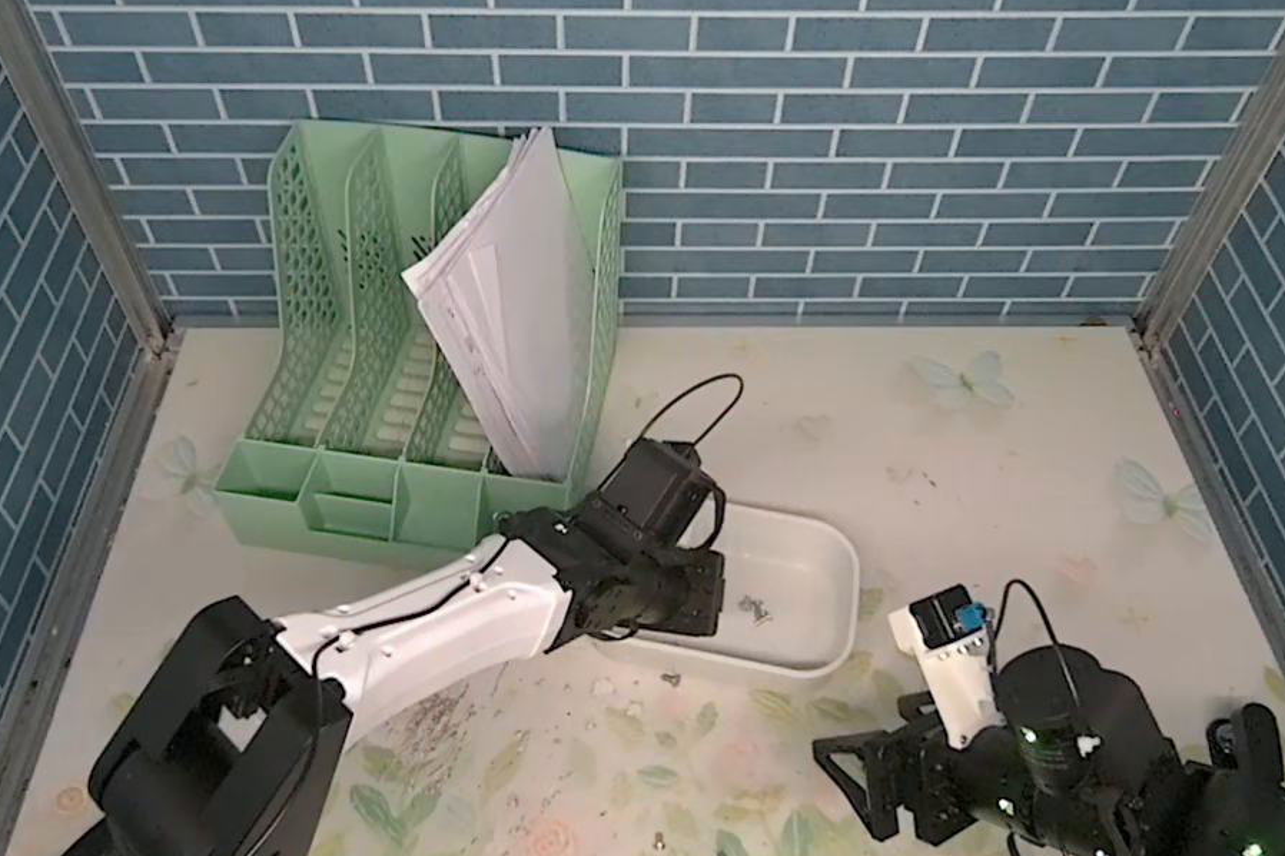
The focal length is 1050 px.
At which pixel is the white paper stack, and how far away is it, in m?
(512, 294), 0.931 m
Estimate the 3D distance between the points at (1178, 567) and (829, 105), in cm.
57.2
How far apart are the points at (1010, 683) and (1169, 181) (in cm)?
77.6
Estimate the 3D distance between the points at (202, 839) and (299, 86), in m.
0.771
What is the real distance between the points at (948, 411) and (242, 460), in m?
0.743
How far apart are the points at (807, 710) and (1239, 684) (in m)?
0.397
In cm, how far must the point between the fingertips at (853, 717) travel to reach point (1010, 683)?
18.8
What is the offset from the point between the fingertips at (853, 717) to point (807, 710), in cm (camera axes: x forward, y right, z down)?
19.2, 0.3, 4.9
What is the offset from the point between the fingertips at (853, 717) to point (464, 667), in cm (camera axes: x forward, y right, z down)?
-16.7, -25.0, -7.5
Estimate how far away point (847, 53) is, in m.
1.005
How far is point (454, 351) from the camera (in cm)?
90.0
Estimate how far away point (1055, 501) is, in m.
1.086
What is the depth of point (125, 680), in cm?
95.2
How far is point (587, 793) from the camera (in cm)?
88.1
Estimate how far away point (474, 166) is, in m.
1.038
